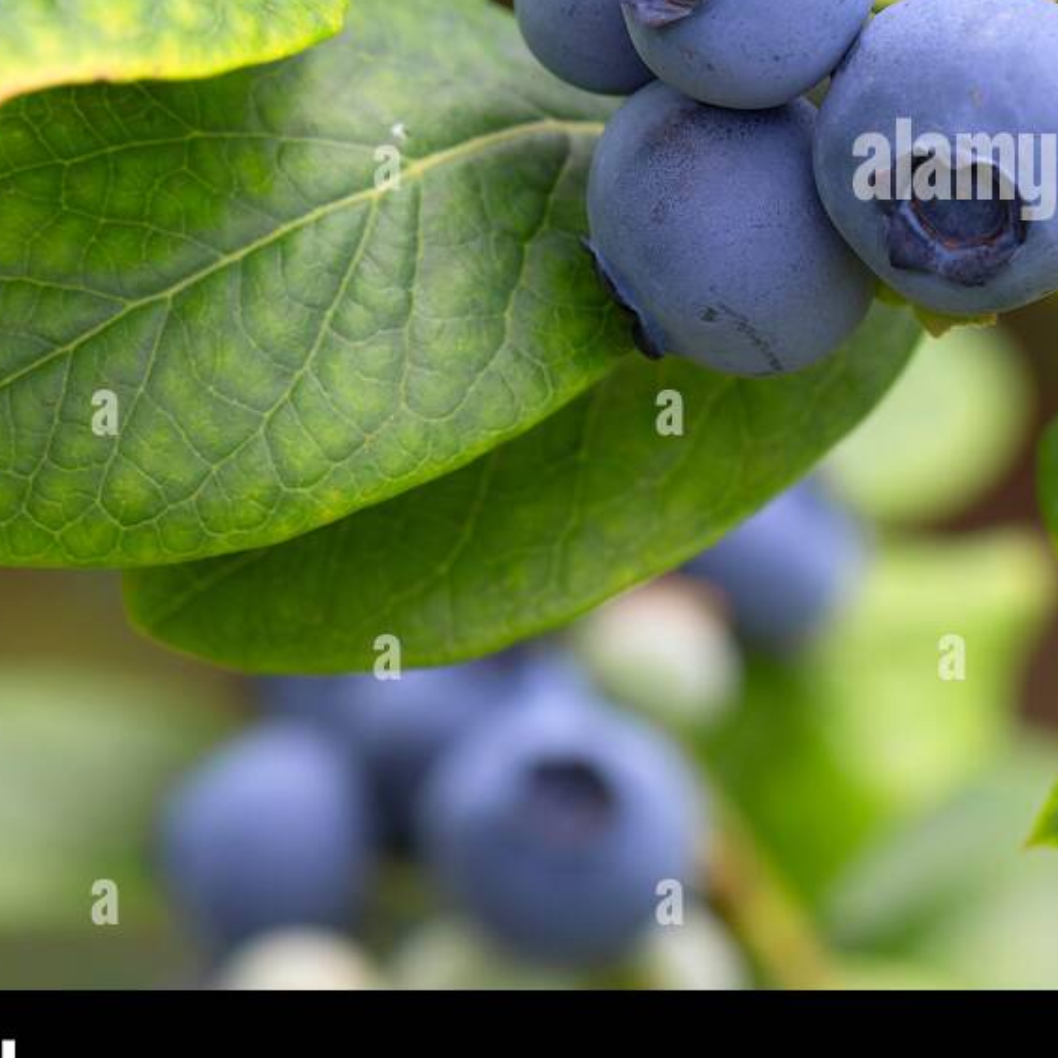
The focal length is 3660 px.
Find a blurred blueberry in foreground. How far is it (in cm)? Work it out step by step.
Position in the image: (561, 829)
Edge pixels: (418, 817), (701, 836)
Apparent size = sqrt((701 - 418)^2 + (836 - 817)^2) = 284 px
Real size ≈ 1.9 cm
Distance from the camera = focal length * real size / apparent size = 3660 * 1.9 / 284 = 24.5 cm
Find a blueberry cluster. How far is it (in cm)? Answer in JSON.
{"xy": [972, 72], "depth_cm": 15.8}
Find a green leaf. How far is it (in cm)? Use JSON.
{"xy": [219, 302], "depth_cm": 16.8}
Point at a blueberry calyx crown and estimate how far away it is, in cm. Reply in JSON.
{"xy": [957, 228], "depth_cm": 16.0}
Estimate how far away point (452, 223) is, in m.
0.174
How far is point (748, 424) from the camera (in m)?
0.185
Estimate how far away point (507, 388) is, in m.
0.171
